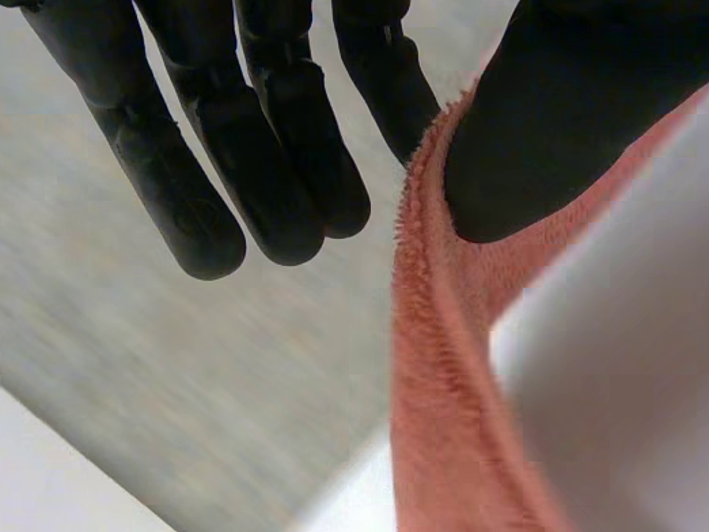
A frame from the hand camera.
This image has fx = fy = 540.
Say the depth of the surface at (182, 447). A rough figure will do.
roughly 62 centimetres
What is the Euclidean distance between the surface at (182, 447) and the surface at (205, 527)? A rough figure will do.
roughly 10 centimetres
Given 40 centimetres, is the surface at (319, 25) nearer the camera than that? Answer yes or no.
no
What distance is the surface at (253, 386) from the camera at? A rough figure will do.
roughly 63 centimetres
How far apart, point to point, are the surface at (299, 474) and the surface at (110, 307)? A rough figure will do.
roughly 30 centimetres
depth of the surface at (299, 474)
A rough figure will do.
roughly 64 centimetres
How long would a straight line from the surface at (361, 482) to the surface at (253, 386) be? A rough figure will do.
roughly 17 centimetres
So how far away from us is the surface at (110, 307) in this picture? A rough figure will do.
roughly 61 centimetres
